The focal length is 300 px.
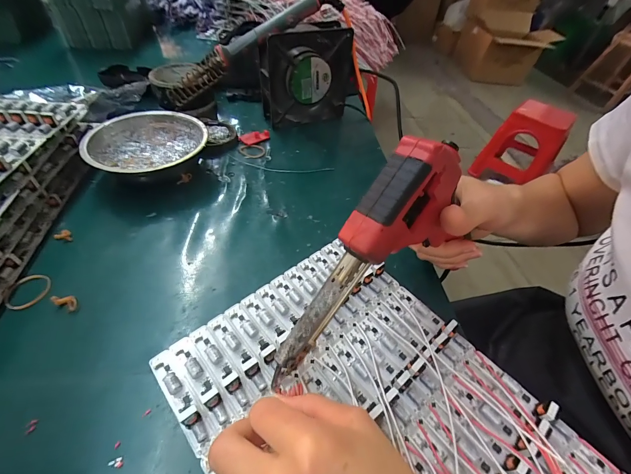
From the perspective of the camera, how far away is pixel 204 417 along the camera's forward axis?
19.7 cm

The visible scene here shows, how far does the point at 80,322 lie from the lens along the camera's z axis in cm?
23.4

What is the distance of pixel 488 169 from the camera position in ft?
5.443

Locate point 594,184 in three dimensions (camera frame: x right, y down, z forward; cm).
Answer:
(31.5, -5.9, 34.2)

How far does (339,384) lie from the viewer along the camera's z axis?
0.212m

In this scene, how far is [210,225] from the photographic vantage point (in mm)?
306

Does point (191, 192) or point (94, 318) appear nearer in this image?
point (94, 318)

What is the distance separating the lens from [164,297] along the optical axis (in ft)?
0.822

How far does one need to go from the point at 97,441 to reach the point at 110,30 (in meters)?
0.752

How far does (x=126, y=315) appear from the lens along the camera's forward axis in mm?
238

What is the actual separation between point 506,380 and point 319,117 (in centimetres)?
40.0

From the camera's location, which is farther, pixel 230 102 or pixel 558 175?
pixel 230 102

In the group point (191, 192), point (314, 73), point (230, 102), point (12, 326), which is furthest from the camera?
point (230, 102)

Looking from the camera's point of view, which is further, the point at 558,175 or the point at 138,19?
the point at 138,19

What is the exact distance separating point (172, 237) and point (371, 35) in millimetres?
597

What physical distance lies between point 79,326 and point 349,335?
0.208 meters

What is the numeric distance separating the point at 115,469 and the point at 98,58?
79.5 centimetres

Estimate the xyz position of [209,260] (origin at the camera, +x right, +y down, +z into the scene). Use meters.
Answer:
(-0.097, 0.022, 0.277)

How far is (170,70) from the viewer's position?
0.471 m

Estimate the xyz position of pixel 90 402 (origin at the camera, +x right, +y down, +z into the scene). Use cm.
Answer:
(-14.7, 10.8, 19.7)

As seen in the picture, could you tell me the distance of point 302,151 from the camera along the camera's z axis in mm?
403

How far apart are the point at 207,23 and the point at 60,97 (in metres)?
0.480

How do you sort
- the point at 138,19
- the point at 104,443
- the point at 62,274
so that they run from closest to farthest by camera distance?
the point at 104,443
the point at 62,274
the point at 138,19
